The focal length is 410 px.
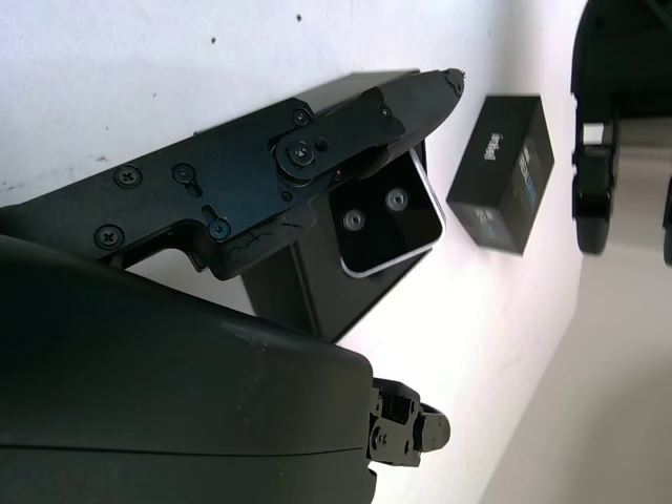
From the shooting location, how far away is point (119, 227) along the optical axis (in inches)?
2.64

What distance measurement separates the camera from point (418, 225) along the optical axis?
15.6cm

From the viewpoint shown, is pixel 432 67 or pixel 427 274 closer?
pixel 432 67

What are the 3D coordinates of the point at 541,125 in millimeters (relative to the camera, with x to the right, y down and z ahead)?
(144, -93, 300)

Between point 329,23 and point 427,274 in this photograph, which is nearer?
point 329,23

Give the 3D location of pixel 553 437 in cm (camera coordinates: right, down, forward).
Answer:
(47.8, 42.1, 93.2)

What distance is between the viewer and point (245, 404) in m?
0.07

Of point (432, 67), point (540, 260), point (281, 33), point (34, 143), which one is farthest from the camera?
point (540, 260)

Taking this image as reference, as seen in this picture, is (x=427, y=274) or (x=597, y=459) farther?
(x=597, y=459)

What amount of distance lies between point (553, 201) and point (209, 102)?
0.51m

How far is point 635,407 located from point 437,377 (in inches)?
34.26

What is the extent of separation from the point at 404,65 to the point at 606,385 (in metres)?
1.06

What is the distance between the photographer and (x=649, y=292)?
1.10 metres

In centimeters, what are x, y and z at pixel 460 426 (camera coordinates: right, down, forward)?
(12.7, 19.1, 45.0)

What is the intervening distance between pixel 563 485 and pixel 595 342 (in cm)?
36.0

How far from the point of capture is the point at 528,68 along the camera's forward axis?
1.186 feet

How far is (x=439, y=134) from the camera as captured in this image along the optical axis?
0.27m

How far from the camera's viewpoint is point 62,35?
107 mm

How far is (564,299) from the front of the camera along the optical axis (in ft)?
2.44

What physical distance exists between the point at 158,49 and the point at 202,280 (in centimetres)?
7.9

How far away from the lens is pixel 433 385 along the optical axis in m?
0.36

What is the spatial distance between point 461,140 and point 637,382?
100.5cm

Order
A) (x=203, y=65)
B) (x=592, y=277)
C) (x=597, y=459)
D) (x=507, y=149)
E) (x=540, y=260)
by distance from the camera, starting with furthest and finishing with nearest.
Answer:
(x=592, y=277), (x=597, y=459), (x=540, y=260), (x=507, y=149), (x=203, y=65)
